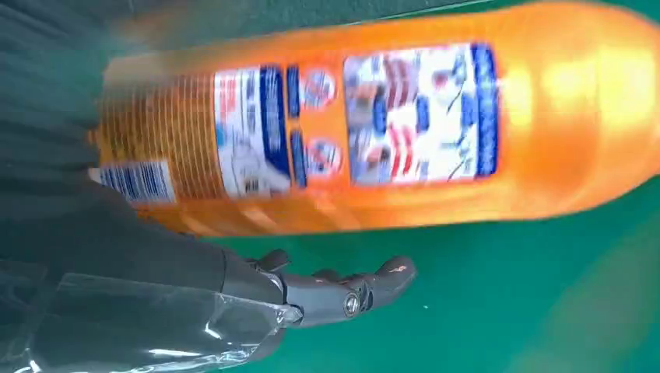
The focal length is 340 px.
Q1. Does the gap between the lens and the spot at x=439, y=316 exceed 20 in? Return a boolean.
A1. false

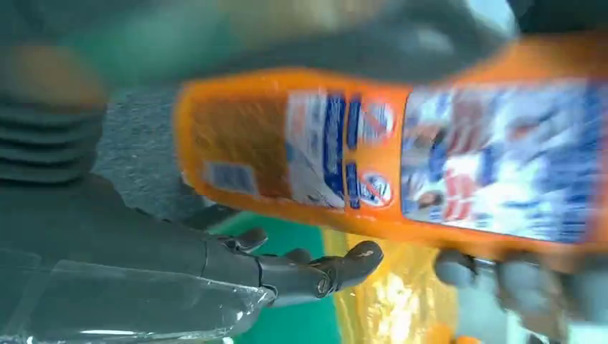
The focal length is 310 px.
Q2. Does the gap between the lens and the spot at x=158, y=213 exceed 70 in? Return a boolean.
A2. false

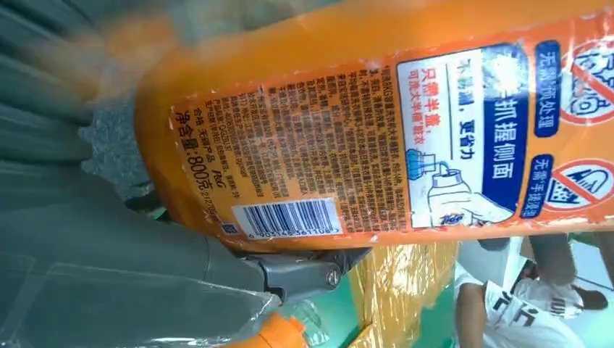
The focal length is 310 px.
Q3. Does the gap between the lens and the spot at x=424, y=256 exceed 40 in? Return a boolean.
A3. false

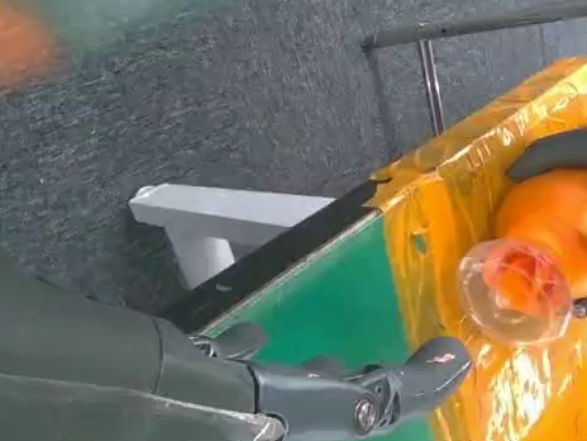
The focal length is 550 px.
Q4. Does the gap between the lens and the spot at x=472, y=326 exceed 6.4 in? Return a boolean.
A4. true

